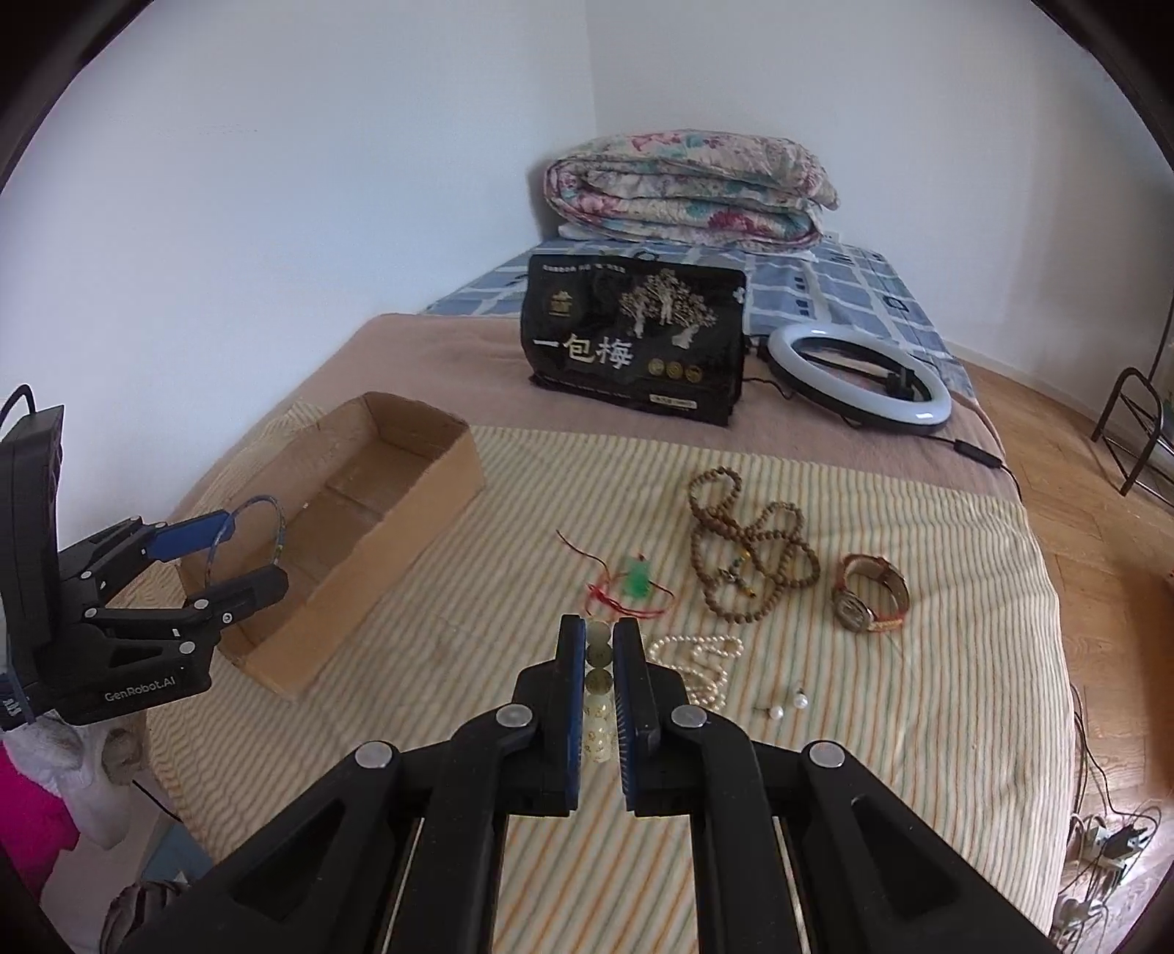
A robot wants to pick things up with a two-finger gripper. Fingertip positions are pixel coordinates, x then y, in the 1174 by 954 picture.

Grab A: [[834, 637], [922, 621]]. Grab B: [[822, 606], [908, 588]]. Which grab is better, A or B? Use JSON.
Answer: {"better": "B", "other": "slips"}

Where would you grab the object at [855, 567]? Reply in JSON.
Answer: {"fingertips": [[824, 572], [910, 625]]}

